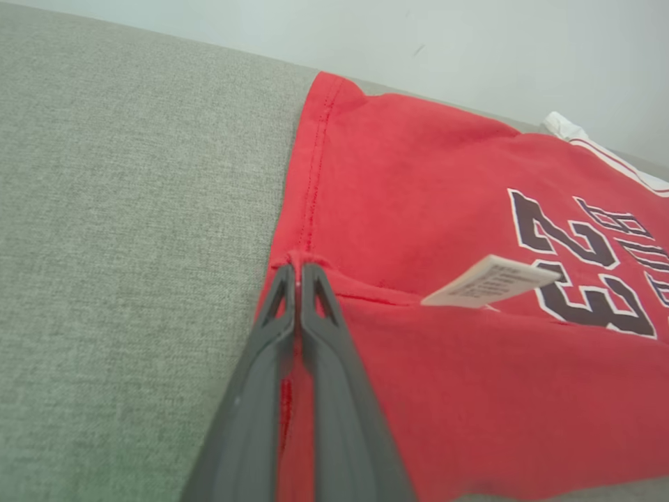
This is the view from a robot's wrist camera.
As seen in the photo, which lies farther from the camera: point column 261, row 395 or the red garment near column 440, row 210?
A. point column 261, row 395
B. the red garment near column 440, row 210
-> B.
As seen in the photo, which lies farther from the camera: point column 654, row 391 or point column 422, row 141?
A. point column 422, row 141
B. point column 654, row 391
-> A.
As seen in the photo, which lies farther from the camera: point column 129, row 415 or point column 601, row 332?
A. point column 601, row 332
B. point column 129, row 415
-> A.
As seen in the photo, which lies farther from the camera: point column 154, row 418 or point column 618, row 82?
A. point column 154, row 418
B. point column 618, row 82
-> B.
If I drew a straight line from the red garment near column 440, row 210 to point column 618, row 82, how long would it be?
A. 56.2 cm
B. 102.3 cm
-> A.
